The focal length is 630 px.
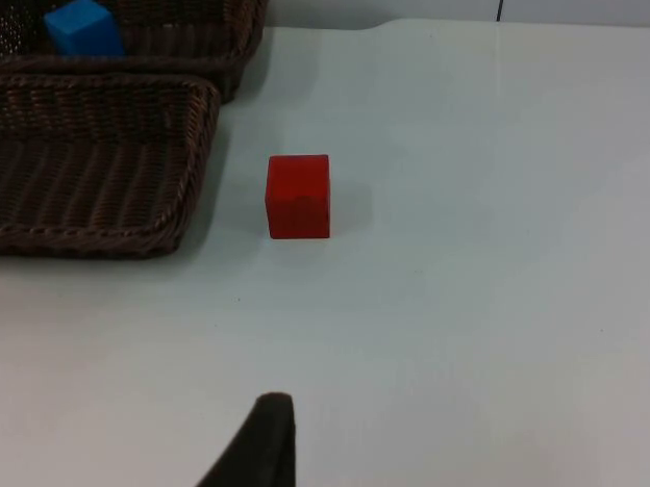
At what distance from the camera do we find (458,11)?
28.56 inches

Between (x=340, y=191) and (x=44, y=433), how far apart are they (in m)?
0.296

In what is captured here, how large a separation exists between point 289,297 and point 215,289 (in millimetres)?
58

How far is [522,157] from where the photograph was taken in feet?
1.891

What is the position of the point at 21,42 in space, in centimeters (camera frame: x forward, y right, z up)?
(68.6, -32.2, 21.4)

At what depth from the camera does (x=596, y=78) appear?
2.136 ft

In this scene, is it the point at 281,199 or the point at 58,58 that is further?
the point at 58,58

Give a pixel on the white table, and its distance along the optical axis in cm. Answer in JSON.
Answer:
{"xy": [478, 308], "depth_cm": 46.8}

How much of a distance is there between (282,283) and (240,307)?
1.51 inches

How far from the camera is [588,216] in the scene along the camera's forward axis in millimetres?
525

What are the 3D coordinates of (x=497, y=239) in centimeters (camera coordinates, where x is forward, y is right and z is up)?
(51.2, 13.8, 0.3)

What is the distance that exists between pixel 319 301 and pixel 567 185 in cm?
24.2

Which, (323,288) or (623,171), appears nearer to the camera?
(323,288)

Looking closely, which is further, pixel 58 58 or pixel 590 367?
pixel 58 58

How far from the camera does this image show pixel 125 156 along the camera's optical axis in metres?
0.576

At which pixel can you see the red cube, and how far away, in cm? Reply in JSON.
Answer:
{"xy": [297, 197], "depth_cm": 48.3}

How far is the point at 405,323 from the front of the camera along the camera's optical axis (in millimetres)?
461

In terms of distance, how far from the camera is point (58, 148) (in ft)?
1.925

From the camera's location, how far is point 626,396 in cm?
41.7
